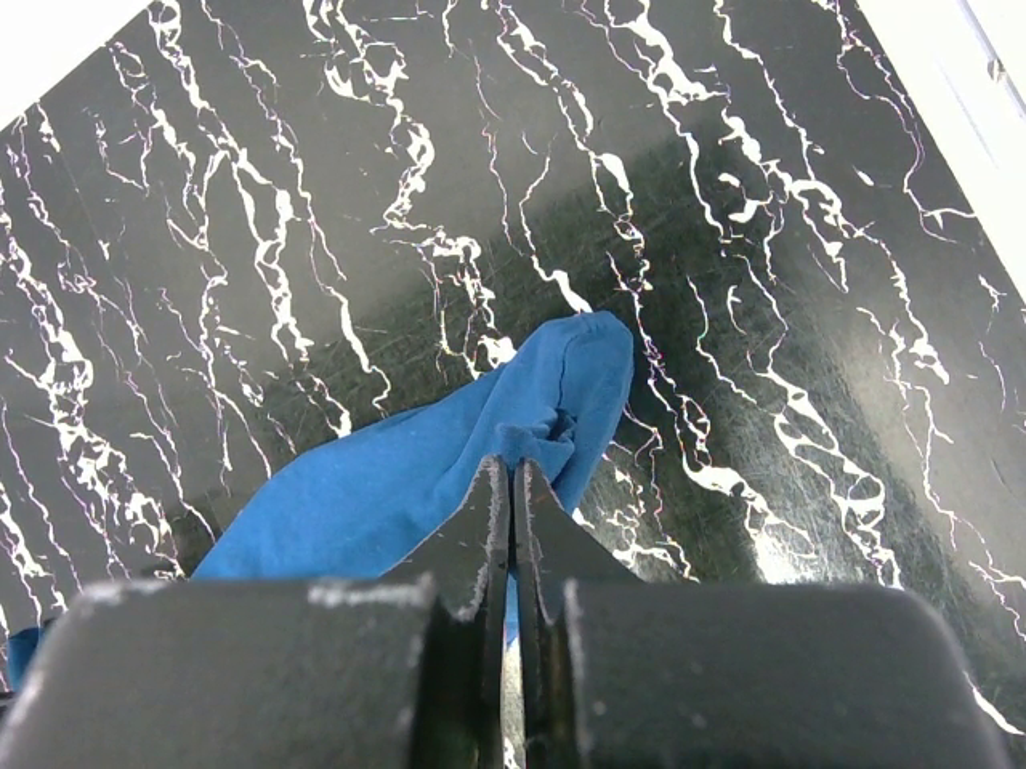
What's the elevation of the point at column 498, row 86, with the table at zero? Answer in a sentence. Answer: Its height is 0.0cm.
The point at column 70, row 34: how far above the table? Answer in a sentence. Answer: It's 1.9cm up.
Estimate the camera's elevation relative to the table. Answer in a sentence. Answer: It's 37.6cm up.
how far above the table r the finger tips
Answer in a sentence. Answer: The drop is 23.4cm.
